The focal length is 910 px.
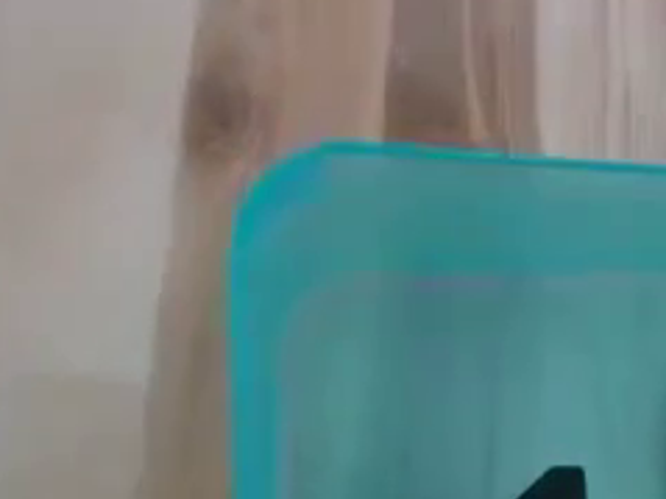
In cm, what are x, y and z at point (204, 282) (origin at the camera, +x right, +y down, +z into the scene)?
(-2.7, 0.8, 21.2)

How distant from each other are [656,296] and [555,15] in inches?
3.03

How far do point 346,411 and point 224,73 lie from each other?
8.2 cm

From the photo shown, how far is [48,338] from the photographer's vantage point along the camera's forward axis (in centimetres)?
20.7

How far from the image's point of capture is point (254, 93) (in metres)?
0.22

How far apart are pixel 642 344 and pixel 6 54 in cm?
15.7

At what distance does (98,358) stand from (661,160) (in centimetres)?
14.2

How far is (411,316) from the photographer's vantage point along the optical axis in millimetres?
212

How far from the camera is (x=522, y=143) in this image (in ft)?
0.74

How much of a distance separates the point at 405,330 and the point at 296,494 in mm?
44

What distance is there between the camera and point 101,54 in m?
0.22

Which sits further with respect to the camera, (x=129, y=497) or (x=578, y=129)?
(x=578, y=129)

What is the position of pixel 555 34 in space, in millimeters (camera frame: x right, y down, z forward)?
(57, -55, 232)

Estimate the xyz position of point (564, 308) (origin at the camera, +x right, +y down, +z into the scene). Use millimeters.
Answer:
(56, 14, 215)

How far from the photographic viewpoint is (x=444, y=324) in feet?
0.70

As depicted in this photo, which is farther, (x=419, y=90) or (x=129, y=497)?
(x=419, y=90)

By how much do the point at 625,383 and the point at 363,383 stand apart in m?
0.06

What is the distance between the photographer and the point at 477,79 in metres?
0.23

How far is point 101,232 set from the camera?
0.699 feet

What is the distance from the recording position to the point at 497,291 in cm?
21.5
